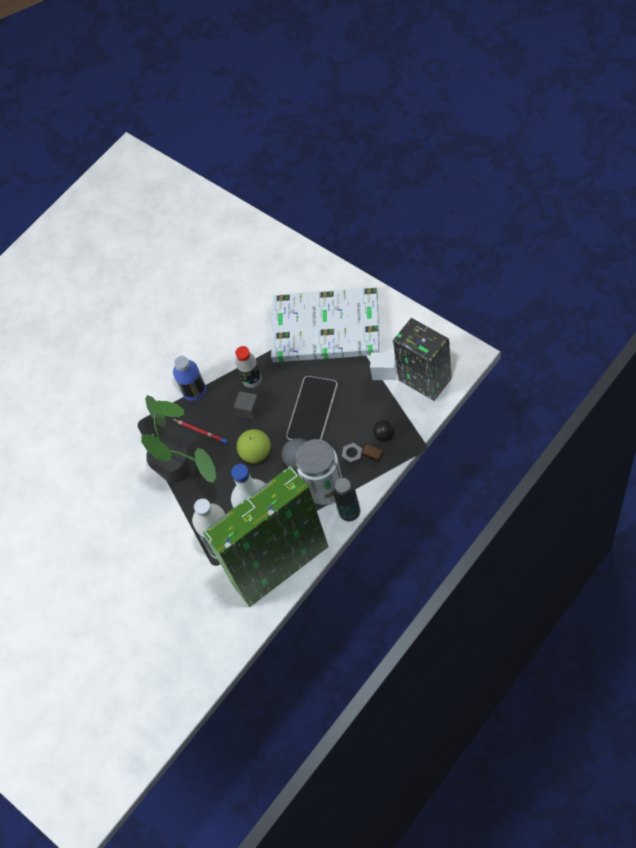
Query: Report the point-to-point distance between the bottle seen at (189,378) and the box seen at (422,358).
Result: roughly 0.50 m
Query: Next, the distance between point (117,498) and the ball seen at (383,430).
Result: roughly 0.58 m
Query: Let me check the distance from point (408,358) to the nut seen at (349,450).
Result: roughly 0.23 m
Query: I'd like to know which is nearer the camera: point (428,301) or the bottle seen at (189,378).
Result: the bottle seen at (189,378)
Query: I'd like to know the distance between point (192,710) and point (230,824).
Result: roughly 0.67 m
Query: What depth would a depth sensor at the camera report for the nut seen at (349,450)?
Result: roughly 2.44 m
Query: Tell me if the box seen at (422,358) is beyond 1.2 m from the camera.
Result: yes
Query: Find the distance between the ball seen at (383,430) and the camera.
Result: roughly 2.42 m
